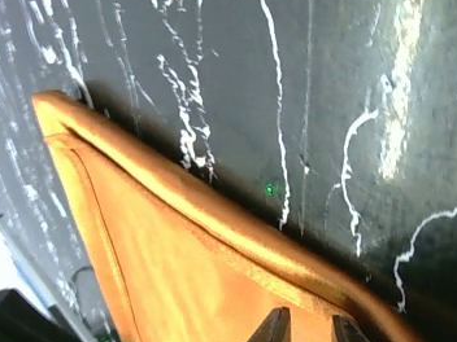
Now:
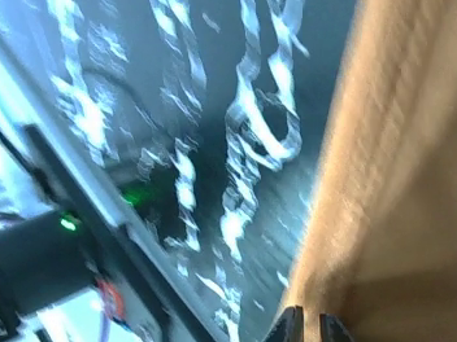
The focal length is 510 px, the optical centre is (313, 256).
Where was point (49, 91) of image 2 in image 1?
[58, 287]
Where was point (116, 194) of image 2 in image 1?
[92, 337]
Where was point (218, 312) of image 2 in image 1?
out of view
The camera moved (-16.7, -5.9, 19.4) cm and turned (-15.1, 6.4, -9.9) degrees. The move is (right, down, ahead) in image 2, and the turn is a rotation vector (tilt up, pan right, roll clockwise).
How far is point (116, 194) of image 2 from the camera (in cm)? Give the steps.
In image 1: (92, 337)
Lens distortion: small
Without the rotation = (92, 337) rotated by (15.1, -6.4, 9.9) degrees = (20, 156)
Shift in x = 20 - 116 = -96 px
Pixels from centre = 20 - 313 = -293 px
Depth = (focal length × move right - pixels from centre × move ahead) / shift = (510 × (-16.7) - (-293) × 19.4) / (-96) = (-8517 - (-5684.2)) / (-96) = -2832.8 / (-96) = 29.5 cm
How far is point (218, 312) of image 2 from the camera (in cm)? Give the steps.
In image 1: out of view, so can't triangulate
Estimated depth ≈ 24.5 cm
